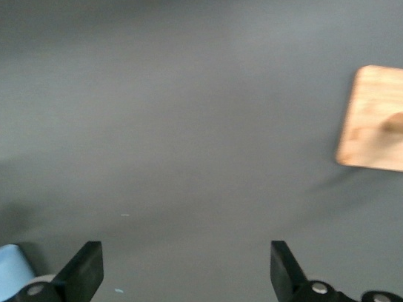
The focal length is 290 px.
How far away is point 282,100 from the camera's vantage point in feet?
1.525

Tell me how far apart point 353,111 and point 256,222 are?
248 millimetres

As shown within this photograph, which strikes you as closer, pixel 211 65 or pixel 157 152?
pixel 211 65

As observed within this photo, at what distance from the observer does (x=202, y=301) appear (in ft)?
1.815

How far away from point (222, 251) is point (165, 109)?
10.93 inches

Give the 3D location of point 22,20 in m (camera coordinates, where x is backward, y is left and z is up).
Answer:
(-0.436, 0.277, 0.202)

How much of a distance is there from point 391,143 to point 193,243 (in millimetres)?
379

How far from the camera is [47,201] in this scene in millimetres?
505

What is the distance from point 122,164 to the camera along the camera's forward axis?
1.607 feet

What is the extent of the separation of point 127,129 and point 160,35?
6.26 inches

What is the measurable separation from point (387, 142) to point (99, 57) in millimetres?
489

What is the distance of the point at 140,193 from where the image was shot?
502 millimetres

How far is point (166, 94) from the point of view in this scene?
1.517 feet

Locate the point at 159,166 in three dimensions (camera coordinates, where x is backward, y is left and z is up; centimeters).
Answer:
(-49.1, 7.3, -2.7)

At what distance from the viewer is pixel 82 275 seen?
126 millimetres

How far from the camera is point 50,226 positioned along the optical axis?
20.36 inches

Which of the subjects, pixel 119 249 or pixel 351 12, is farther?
pixel 119 249

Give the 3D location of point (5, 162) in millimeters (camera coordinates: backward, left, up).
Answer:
(-488, 340, -20)

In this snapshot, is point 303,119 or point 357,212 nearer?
point 303,119

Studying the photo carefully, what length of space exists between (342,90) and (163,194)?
1.122 ft

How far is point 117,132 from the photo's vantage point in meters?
0.477
